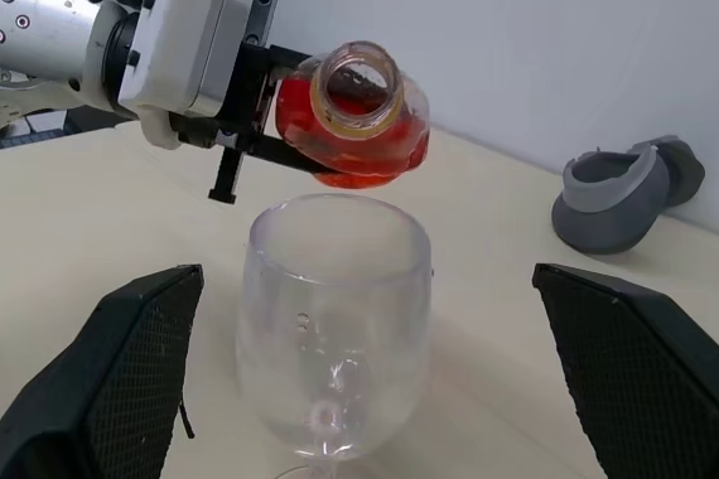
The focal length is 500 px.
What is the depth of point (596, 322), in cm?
8.1
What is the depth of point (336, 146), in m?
0.185
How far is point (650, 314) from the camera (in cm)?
7.2
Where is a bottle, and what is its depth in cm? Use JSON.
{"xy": [331, 115], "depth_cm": 17.6}
